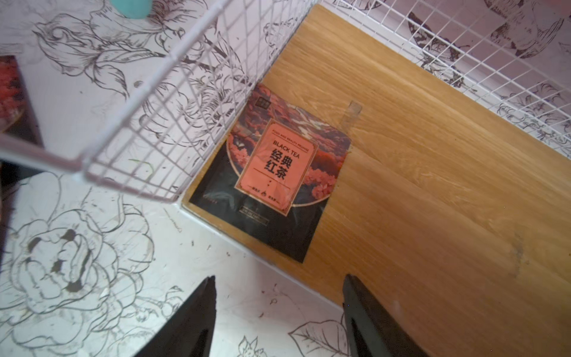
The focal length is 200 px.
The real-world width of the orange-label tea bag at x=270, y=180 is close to 3.7 cm.
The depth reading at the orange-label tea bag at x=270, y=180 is 13.0 cm.
